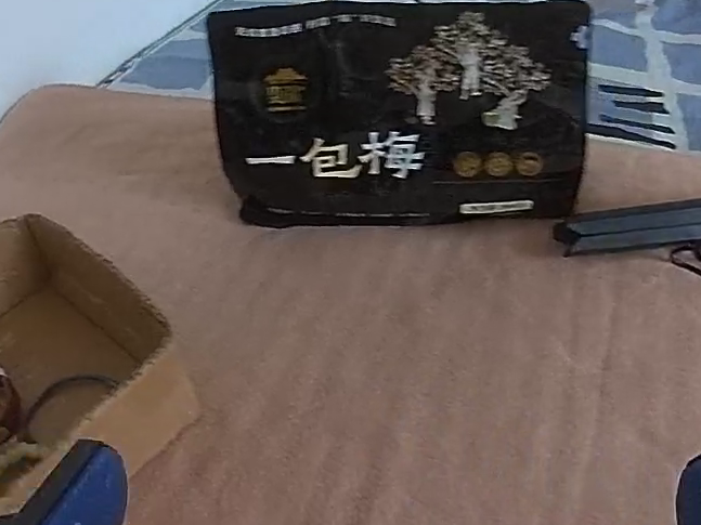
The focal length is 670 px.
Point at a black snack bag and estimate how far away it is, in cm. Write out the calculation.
Pixel: (350, 113)
Opposite edges: (216, 114), (585, 108)
Size in pixels = sqrt((585 - 216)^2 + (114 - 108)^2) = 369 px
Physical size ≈ 23.3 cm
Depth = focal length * physical size / size in pixels = 670 * 23.3 / 369 = 42.3 cm
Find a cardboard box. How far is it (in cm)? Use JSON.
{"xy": [25, 299], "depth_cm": 38.5}
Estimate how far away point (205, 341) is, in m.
0.37
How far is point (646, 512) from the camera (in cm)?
28.2
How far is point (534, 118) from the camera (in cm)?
40.4
